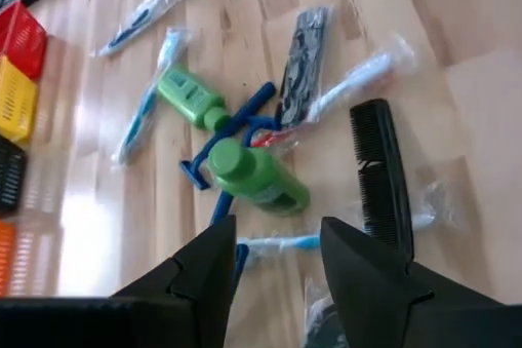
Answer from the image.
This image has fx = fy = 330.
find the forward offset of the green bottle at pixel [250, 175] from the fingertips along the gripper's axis 7.9 cm.
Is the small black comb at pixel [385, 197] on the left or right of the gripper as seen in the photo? Right.
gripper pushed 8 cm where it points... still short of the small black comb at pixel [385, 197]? Yes.
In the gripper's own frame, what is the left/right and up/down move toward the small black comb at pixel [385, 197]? Right by 8.1 cm, down by 3.3 cm.
